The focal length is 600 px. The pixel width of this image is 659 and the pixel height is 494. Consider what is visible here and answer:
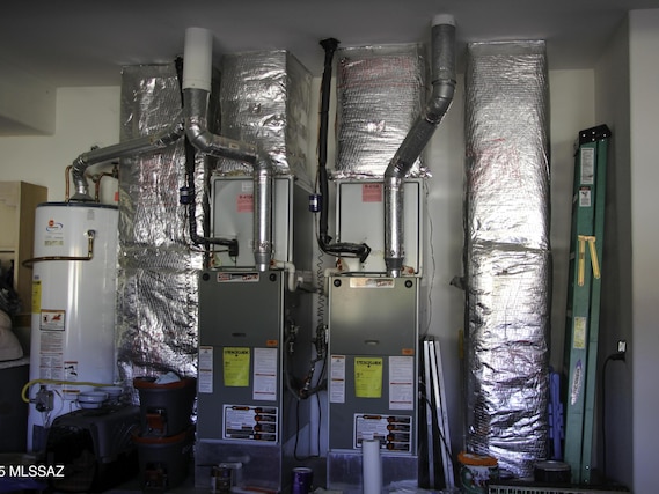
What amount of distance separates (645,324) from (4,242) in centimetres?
415

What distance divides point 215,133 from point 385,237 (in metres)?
1.37

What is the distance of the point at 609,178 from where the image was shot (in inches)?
133

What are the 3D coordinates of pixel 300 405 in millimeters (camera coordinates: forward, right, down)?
(3786, -182, 998)

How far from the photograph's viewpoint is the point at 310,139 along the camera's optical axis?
4024 mm

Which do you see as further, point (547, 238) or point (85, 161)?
point (85, 161)

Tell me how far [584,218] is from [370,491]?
1.86 metres

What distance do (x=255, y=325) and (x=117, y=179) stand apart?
5.83 ft

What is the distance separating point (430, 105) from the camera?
3.08 meters

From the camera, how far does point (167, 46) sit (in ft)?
12.1

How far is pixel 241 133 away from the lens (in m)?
3.59

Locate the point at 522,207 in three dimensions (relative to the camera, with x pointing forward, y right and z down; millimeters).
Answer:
(3307, 1065, -217)

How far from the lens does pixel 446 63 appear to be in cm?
313

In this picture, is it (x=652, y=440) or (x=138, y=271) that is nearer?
(x=652, y=440)

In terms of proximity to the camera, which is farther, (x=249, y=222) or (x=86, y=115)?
(x=86, y=115)

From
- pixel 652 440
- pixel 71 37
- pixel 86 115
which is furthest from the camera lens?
pixel 86 115

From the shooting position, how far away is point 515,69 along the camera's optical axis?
3.39m

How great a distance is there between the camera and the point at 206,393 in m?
3.27

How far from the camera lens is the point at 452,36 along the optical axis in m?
3.19

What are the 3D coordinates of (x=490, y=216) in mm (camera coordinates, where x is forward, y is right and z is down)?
(3330, 893, -167)

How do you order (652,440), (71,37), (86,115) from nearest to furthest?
1. (652,440)
2. (71,37)
3. (86,115)

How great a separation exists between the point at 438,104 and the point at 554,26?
2.80 feet

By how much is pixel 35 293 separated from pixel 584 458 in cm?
335
